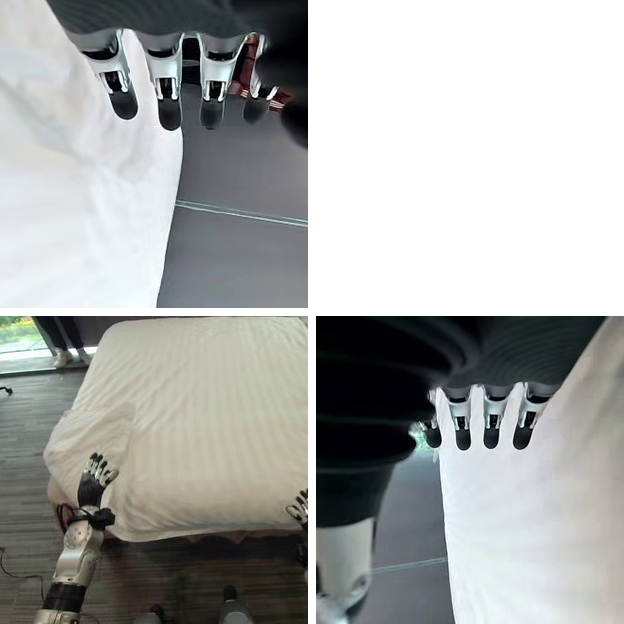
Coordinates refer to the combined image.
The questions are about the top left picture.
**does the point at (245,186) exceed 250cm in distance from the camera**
No

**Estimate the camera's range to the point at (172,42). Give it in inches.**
5.3in

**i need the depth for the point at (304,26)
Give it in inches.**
2.2in

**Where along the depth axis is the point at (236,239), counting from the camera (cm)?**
131.6cm

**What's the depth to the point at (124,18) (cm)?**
8.6cm

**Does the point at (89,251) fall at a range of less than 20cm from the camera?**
No

